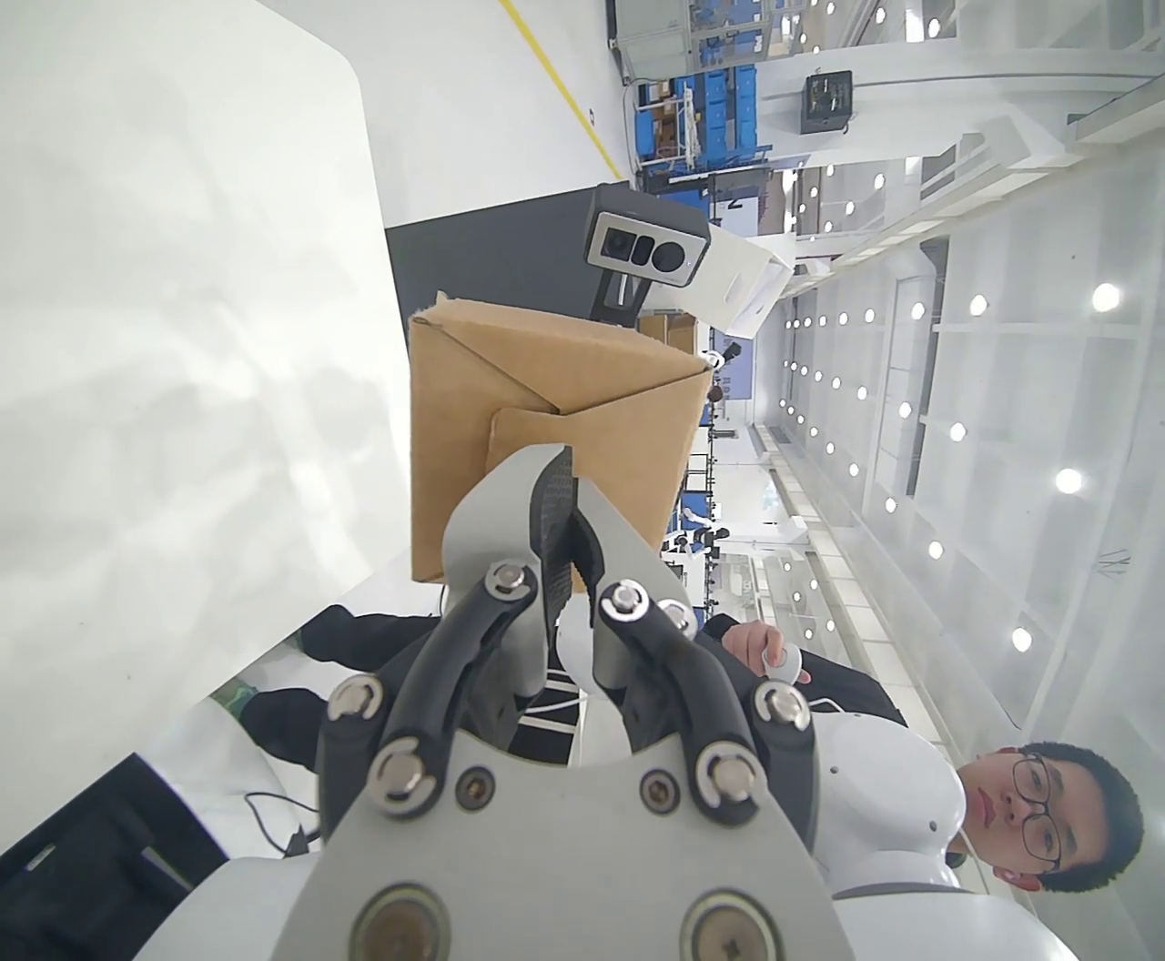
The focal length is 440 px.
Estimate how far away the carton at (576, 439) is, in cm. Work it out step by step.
Actual size ≈ 8.4 cm
Endpoints: (411, 441), (692, 439)
Apparent size = √((692 - 411)² + (441 - 439)²) = 281 px
Distance from the camera = focal length · actual size / apparent size = 440 · 8.4 / 281 = 13.2 cm
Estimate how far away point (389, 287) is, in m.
0.552
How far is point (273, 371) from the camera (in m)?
0.408
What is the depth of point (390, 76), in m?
1.432
